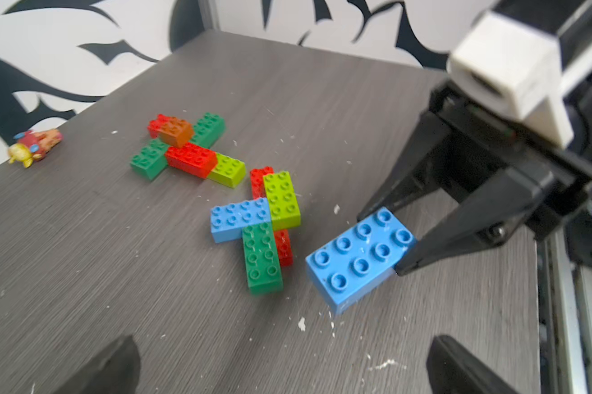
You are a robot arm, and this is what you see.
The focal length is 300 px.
The lateral offset of the small orange lego brick at (175, 133) from the gripper fingertips is 14 cm to the left.
The remaining forward travel before the fingers are even with the small orange lego brick at (175, 133) is 33 cm.
The distance from the fingertips to the blue brick at (352, 264) is 10 cm.
